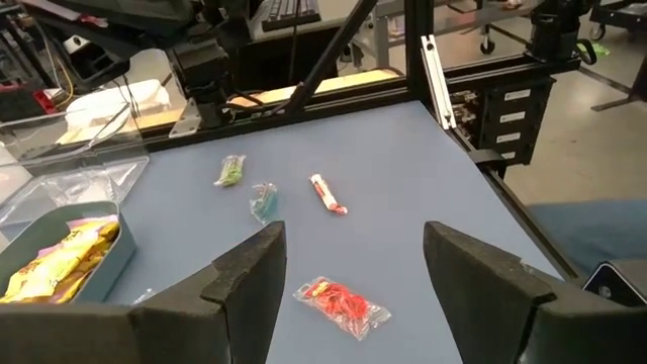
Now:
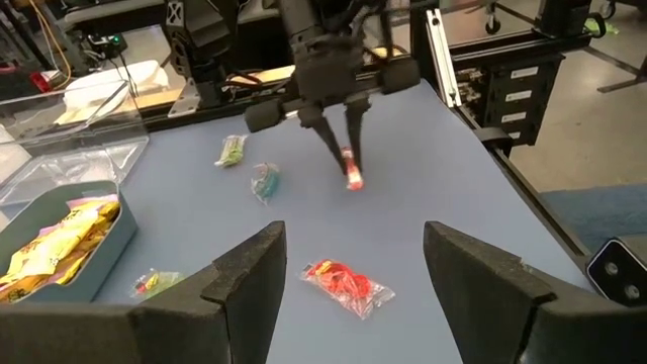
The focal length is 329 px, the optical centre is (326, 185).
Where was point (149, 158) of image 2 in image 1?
[149, 178]
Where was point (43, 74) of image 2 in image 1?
[46, 92]
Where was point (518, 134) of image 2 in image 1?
[513, 154]
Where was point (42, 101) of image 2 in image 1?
[46, 122]
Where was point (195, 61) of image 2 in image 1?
[195, 83]
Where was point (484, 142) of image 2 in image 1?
[478, 163]
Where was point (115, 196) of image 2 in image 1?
[115, 216]
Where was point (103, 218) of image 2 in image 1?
[103, 239]
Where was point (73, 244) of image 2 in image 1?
[72, 265]
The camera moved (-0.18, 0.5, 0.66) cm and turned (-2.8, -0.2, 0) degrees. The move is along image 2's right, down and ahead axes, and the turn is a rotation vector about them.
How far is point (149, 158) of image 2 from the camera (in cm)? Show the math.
Match in image 1: (149, 178)
Lens distortion: small
Without the rotation = (149, 178) rotated by (2.8, 0.2, 0) degrees = (150, 162)
Shift in y = 162 - 158 = 4 px, too small to triangulate
Estimated depth ≈ 50.2 cm
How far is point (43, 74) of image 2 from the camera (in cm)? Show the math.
Match in image 1: (46, 92)
Lens distortion: small
Without the rotation = (46, 92) rotated by (2.8, 0.2, 0) degrees = (44, 75)
Shift in x = 44 - 43 = 1 px, too small to triangulate
Estimated depth ≈ 332.7 cm
